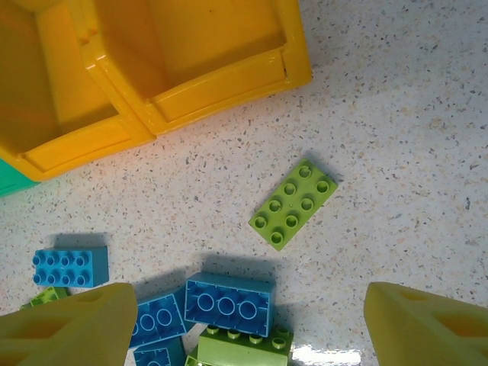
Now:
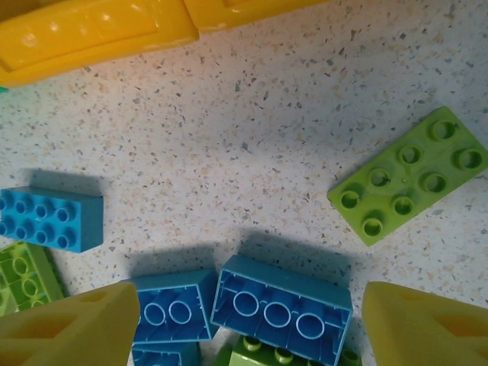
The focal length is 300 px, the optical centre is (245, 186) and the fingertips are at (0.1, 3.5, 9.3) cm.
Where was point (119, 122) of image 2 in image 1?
[114, 193]
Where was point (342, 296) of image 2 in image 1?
[265, 286]
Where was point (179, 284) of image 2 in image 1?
[161, 296]
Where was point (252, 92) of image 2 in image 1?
[196, 163]
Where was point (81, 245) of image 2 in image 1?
[93, 281]
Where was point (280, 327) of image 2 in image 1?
[229, 314]
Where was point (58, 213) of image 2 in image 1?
[77, 260]
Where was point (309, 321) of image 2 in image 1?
[247, 307]
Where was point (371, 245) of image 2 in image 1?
[281, 250]
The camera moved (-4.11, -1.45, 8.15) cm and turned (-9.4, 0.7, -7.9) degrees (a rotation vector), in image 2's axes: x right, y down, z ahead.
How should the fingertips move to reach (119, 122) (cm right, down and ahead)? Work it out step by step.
Match in image 1: (114, 193)
Lens distortion: small
Corrected for the turn = (114, 193) rotated by (9.4, -0.7, 7.9) degrees = (111, 125)
Parallax in x = 111 - 119 = -8 px, too small to triangulate
Estimated depth ≈ 18.0 cm
Right of the camera = (x - centre x) × depth / focal length = (119 - 245) × 18.0 / 300 = -7.6 cm
Down from the camera = (y - centre y) × depth / focal length = (122 - 186) × 18.0 / 300 = -3.8 cm
From the fingertips = (right, down, depth) - fingertips = (-7.6, -3.8, 18.0) - (0.1, 3.5, 9.3) = (-7.7, -7.3, 8.7) cm
Would the fingertips close on that exact spot? no
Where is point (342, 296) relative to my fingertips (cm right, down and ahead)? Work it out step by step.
Match in image 1: (265, 286)
Lens distortion: small
Corrected for the turn = (265, 286) rotated by (9.4, -0.7, 7.9) degrees = (251, 235)
Parallax in x = 251 - 342 = -91 px
Pixels from centre = 251 - 245 = 6 px
Depth = (focal length × move right - pixels from centre × move ahead) / parallax = (300 × (-4.11) - 6 × 8.15) / (-91) = (-1233 - 48.9) / (-91) = -1281.9 / (-91) = 14.1 cm
Right of the camera = (x - centre x) × depth / focal length = (342 - 245) × 14.1 / 300 = 4.6 cm
Down from the camera = (y - centre y) × depth / focal length = (296 - 186) × 14.1 / 300 = 5.2 cm
From the fingertips = (right, down, depth) - fingertips = (4.6, 5.2, 14.1) - (0.1, 3.5, 9.3) = (4.5, 1.7, 4.8) cm
Would the fingertips close on that exact spot? no
